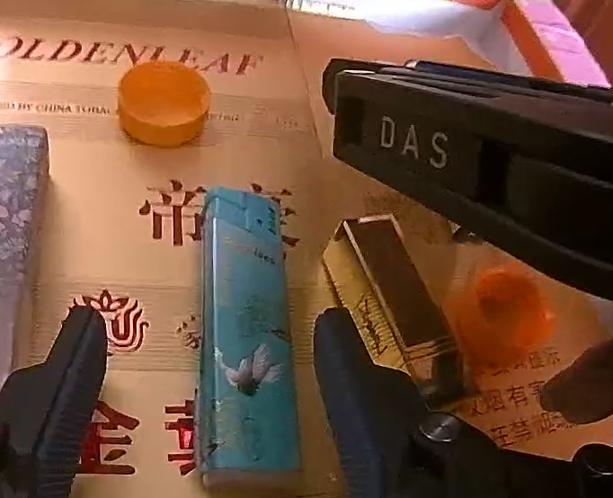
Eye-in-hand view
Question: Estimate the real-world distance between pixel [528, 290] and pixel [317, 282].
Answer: around 7.0 centimeters

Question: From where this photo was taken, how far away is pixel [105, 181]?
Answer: around 15.8 centimeters

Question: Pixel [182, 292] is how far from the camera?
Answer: around 14.8 centimeters

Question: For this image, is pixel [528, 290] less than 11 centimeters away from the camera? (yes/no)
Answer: no

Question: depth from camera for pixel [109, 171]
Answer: around 16.0 centimeters

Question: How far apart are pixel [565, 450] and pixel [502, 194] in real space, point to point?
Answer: around 11.7 centimeters

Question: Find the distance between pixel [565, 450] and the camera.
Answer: around 15.2 centimeters

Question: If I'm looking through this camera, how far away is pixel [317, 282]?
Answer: around 16.3 centimeters

